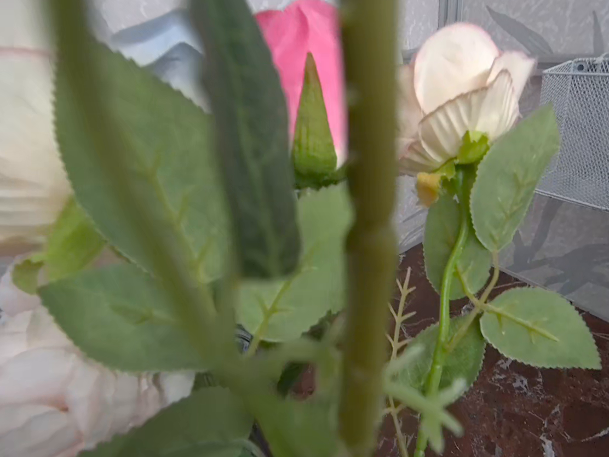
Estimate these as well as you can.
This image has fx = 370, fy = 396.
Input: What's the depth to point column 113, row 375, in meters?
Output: Roughly 0.110 meters.
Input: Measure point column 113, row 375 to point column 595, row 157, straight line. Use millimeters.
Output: Approximately 718 millimeters.
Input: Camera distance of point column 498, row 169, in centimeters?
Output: It's about 15.4 centimeters away.
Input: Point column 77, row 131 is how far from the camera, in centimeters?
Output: Maybe 9.2 centimeters.
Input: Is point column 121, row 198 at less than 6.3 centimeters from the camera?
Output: No.
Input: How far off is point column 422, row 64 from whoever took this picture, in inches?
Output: Point column 422, row 64 sits about 6.3 inches away.
